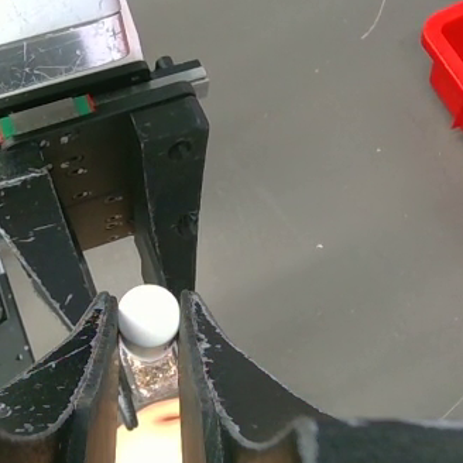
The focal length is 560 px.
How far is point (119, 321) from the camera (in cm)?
12.7
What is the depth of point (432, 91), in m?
0.517
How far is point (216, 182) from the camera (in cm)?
53.9
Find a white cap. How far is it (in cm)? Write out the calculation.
Pixel: (147, 314)
Edges: (148, 284), (148, 356)
Apparent size = 356 − 284 = 72 px
Real size ≈ 1.7 cm
Distance = focal length × real size ÷ apparent size = 560 × 1.7 ÷ 72 = 13.2 cm
